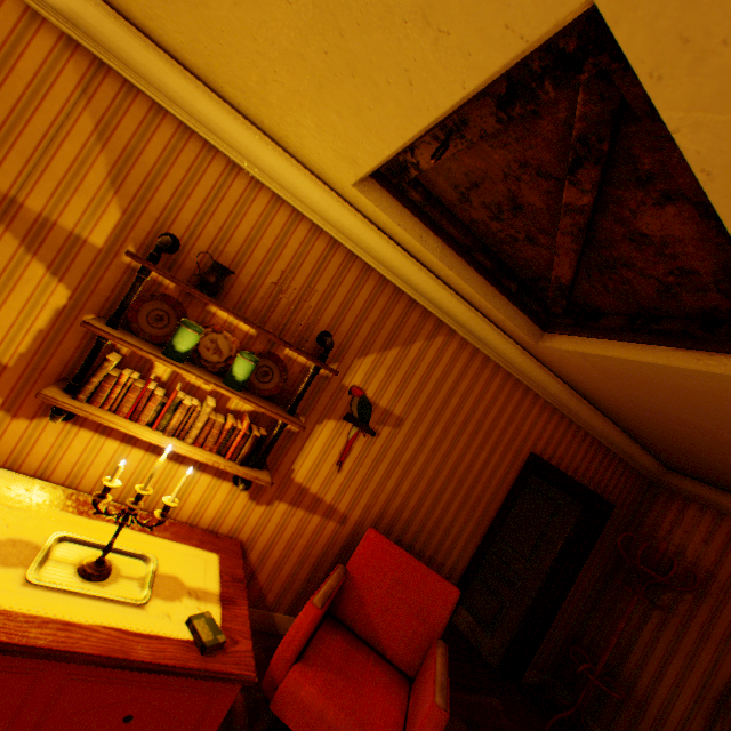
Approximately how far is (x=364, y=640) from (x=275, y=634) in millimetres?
858

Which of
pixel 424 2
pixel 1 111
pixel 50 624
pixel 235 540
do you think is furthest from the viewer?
pixel 235 540

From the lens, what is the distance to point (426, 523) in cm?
348

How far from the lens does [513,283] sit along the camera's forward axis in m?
2.71

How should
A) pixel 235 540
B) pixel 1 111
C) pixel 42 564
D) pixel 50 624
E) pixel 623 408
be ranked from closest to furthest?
pixel 50 624 → pixel 42 564 → pixel 1 111 → pixel 235 540 → pixel 623 408

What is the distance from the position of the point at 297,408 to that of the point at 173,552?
3.81ft

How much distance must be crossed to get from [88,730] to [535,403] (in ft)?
12.6

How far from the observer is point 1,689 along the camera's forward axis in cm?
141

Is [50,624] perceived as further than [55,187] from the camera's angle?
No

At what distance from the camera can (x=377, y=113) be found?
1.58 meters

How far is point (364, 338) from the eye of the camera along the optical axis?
2.90 metres

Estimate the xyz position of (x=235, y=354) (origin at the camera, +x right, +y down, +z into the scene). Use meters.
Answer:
(-0.89, -0.07, 2.51)

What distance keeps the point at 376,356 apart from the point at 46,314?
2.13 meters

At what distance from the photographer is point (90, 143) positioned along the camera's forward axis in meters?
2.06

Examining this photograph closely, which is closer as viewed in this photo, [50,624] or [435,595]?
[50,624]

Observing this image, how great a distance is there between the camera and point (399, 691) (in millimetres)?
2404

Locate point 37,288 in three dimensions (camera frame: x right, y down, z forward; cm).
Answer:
(-187, -44, 208)

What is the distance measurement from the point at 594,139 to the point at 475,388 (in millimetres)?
2316

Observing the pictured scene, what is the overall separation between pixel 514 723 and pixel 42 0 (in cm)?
652

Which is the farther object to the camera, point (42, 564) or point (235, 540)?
point (235, 540)

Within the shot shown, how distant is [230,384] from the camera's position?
2299 millimetres

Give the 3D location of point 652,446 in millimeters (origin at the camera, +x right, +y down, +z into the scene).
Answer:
(3230, 905, 4109)

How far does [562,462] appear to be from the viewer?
13.3 feet
